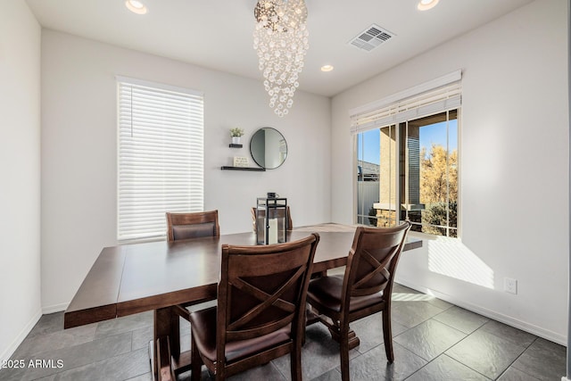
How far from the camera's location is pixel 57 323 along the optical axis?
2328 millimetres

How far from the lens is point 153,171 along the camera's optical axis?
2.97 metres

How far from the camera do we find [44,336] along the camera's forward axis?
2.12m

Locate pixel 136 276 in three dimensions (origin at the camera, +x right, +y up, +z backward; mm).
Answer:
(-723, -417, -1249)

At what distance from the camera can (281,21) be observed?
2018mm

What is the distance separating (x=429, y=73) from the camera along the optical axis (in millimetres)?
2893

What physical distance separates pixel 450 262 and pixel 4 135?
4.07 metres

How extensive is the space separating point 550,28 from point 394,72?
1.42 metres

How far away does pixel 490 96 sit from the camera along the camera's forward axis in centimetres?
242

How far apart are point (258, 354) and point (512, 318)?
2427mm

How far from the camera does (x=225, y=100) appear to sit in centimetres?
338

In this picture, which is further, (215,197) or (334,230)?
(215,197)

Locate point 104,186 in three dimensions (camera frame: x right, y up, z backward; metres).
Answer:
(-1.92, 0.05, -2.73)

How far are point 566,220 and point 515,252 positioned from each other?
44 cm

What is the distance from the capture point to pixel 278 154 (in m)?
3.78

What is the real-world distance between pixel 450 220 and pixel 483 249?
0.42 meters

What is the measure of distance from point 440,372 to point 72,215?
3.45 meters

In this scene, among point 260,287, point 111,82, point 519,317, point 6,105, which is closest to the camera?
point 260,287

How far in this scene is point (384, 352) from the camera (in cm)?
192

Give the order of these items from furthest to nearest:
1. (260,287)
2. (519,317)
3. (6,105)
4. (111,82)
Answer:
(111,82) → (519,317) → (6,105) → (260,287)

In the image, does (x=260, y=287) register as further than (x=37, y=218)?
No

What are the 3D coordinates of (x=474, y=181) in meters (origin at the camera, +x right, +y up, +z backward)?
(1.87, 0.09, -2.54)
